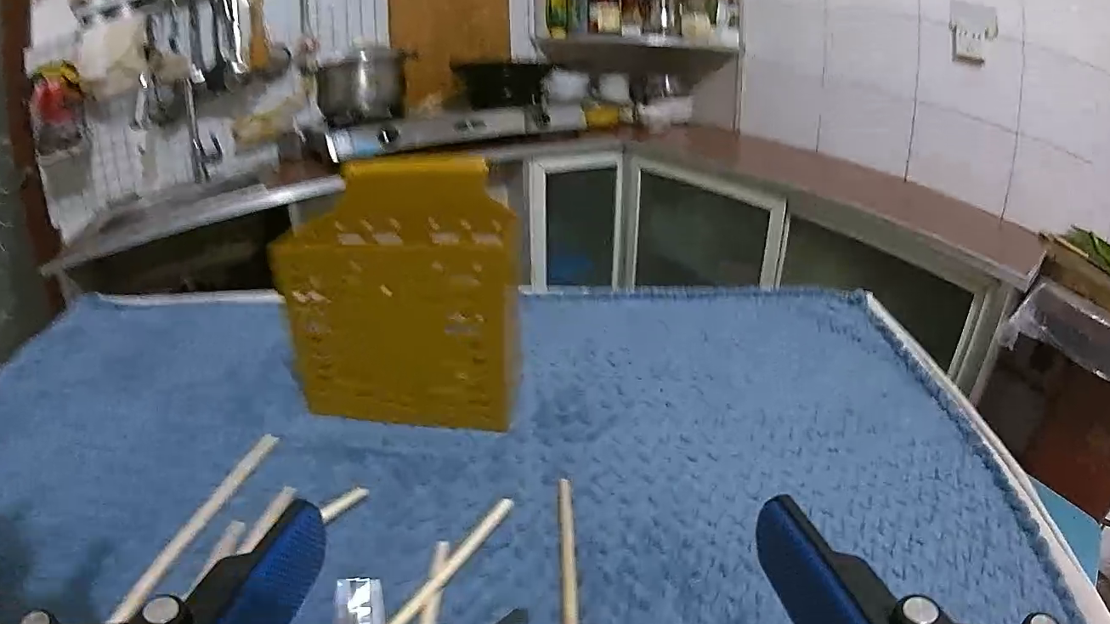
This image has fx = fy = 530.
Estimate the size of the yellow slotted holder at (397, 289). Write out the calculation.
Real size ≈ 18.7 cm
Edges: (392, 158), (395, 422)
Size in pixels = √((395 − 392)² + (422 − 158)²) = 264 px
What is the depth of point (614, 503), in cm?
29.6
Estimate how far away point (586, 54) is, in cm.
173.2
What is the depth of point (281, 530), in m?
0.09
